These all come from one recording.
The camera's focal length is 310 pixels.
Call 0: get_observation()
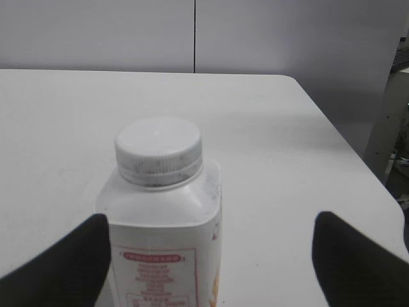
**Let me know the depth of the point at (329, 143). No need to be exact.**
46 centimeters

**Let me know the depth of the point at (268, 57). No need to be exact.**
70 centimeters

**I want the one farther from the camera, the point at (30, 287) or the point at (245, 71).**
the point at (245, 71)

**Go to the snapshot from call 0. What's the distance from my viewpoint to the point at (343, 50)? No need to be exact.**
69 centimeters

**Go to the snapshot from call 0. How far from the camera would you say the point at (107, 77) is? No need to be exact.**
65 centimeters

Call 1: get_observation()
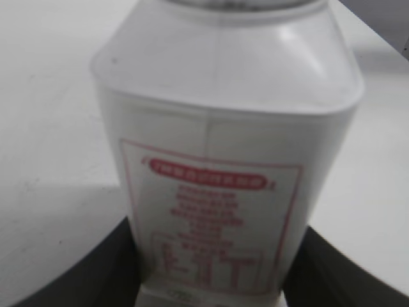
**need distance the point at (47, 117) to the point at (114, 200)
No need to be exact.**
7 centimeters

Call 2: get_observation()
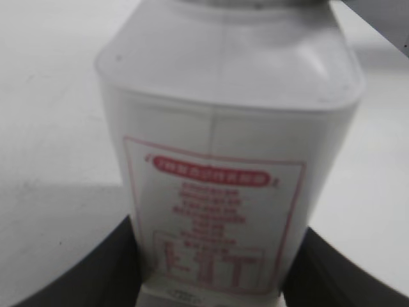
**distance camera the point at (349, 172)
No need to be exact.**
18 centimeters

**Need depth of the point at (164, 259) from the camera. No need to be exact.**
9 centimeters

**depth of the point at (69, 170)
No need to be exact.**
15 centimeters

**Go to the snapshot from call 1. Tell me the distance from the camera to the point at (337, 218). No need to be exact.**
16 centimeters

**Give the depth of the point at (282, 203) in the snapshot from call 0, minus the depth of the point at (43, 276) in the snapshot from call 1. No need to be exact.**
22 centimeters

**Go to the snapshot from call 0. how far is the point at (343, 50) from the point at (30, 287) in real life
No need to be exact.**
75 centimeters

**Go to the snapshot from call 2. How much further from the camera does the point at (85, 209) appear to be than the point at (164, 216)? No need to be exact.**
6 centimeters

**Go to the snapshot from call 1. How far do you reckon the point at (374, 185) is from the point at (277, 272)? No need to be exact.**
11 centimeters

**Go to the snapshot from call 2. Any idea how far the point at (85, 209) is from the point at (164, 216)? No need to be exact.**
7 centimeters

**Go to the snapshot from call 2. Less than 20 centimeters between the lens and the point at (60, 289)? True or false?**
true

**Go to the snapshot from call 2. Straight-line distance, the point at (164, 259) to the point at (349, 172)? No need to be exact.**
13 centimeters

